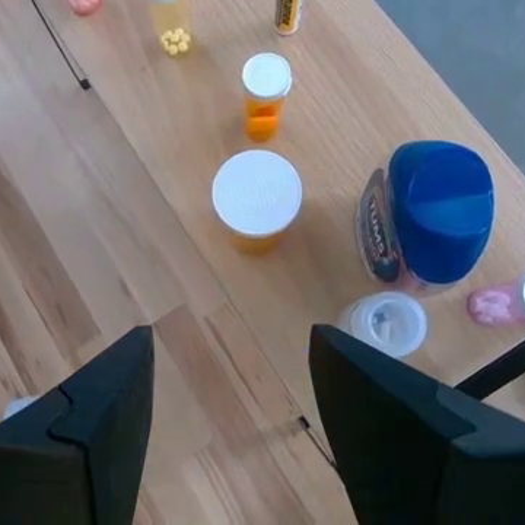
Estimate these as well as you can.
Pushing it away from the image centre, which direction does the white bottle at column 384, row 320 go: right or left?
Answer: Right
Tracing a straight line with your finger from the white bottle at column 384, row 320 toward the white cap at column 258, row 183, do you move right or left?
Answer: Left
